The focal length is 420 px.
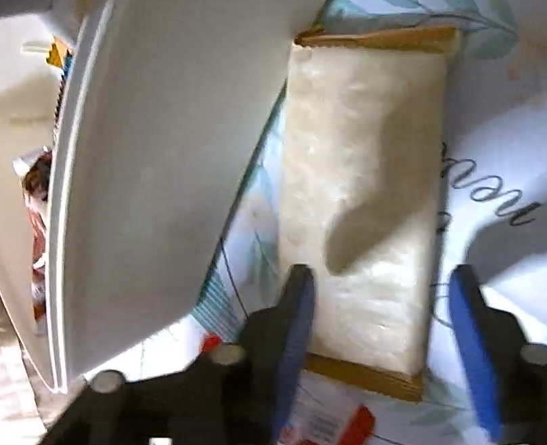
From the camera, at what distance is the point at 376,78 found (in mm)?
122

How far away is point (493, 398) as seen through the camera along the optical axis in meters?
0.063

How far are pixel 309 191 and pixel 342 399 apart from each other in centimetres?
8.5

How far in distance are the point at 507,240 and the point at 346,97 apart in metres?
0.069

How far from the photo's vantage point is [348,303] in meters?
0.145

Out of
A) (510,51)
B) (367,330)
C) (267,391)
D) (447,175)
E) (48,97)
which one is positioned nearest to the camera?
(267,391)

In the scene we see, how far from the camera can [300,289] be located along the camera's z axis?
114 millimetres

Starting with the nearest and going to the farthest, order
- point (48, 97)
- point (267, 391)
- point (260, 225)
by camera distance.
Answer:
point (267, 391) < point (260, 225) < point (48, 97)

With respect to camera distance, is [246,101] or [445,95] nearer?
[445,95]

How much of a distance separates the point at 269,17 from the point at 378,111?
0.049 metres

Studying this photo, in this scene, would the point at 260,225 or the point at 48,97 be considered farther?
the point at 48,97

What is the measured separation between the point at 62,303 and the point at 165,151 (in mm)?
68

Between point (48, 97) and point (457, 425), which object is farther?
point (48, 97)

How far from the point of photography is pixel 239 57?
0.130 meters

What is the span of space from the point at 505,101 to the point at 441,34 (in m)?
0.028

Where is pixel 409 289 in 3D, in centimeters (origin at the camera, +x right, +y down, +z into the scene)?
(4.4, 2.3, 13.1)

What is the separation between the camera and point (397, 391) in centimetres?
14.4

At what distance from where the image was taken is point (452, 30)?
0.348ft

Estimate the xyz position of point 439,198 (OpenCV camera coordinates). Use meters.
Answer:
(0.052, -0.007, 0.123)

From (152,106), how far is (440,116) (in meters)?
0.088

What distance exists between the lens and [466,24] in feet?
0.343

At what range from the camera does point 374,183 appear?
130 millimetres

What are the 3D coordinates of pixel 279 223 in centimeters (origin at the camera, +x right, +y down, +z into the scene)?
(0.2, 0.1, 15.5)
